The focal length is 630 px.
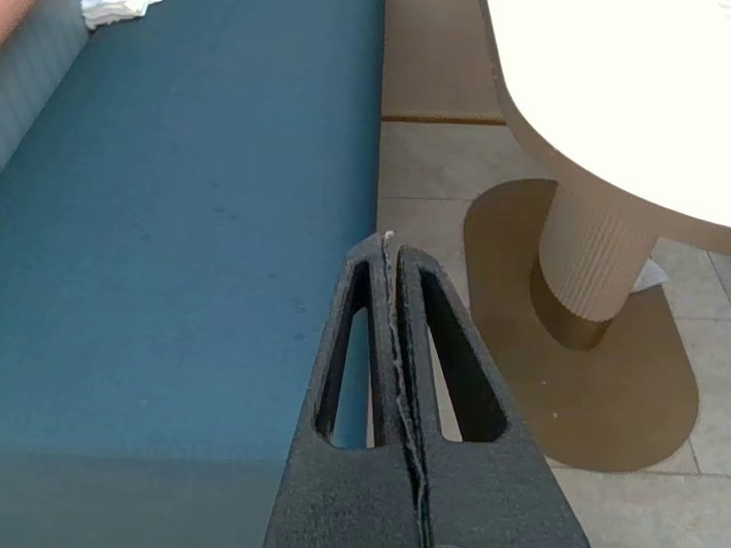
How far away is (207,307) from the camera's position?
0.670m

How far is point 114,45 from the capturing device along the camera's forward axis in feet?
3.493

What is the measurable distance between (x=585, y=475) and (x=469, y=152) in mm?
884

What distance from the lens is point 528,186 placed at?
1.571 meters

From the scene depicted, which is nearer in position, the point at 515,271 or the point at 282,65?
the point at 282,65

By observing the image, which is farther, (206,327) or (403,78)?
(403,78)

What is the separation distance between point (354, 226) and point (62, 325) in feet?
1.153

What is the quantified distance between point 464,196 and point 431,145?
0.691 feet

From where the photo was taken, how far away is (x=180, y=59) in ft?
3.369

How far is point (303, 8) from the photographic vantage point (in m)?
1.151

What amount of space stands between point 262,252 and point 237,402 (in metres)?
0.199

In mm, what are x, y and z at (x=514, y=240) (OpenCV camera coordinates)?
(339, -77, 1451)

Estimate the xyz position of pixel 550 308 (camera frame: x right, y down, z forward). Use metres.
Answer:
(0.361, 0.067, 1.239)

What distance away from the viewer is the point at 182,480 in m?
0.590

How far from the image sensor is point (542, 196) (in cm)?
154.8

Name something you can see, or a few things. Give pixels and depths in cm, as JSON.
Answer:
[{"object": "pedestal leg", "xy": [592, 261], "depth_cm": 106.8}]

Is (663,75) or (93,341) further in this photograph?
(93,341)

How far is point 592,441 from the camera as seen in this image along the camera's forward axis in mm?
1130
